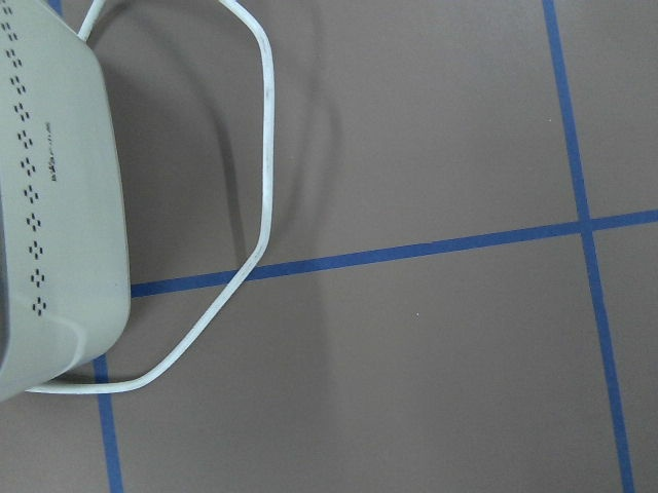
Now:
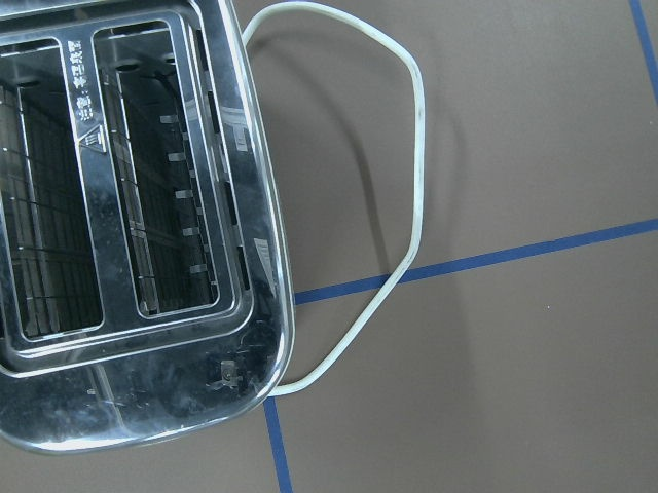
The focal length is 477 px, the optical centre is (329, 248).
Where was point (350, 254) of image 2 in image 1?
[204, 244]
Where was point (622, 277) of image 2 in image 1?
[501, 287]
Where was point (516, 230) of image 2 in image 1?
[390, 229]
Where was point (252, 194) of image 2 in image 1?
out of view
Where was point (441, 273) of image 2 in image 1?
[303, 271]
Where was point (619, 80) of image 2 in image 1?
[519, 71]
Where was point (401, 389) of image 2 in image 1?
[249, 393]
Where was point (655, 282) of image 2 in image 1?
[537, 295]
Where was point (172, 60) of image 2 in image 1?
out of view
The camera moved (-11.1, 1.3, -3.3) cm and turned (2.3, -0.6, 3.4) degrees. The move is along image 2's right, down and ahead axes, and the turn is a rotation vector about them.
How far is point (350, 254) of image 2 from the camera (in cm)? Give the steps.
Same point in image 1: (204, 244)
Lens distortion: small
Without the rotation = (204, 244) rotated by (-2.3, 0.6, -3.4) degrees = (210, 270)
Disparity in x = 210 - 350 = -140 px
Pixels from centre = 210 - 329 = -119 px
Depth = (focal length * move right - pixels from centre * move ahead) / disparity = (477 * (-11.1) - (-119) * (-3.3)) / (-140) = (-5294.7 - 392.7) / (-140) = -5687.4 / (-140) = 40.6 cm
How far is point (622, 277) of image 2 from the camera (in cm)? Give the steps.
Same point in image 1: (501, 287)
Lens distortion: small
Without the rotation = (501, 287) rotated by (-2.3, 0.6, -3.4) degrees = (510, 296)
Disparity in x = 510 - 622 = -112 px
Pixels from centre = 510 - 329 = 181 px
Depth = (focal length * move right - pixels from centre * move ahead) / disparity = (477 * (-11.1) - 181 * (-3.3)) / (-112) = (-5294.7 - (-597.3)) / (-112) = -4697.4 / (-112) = 41.9 cm
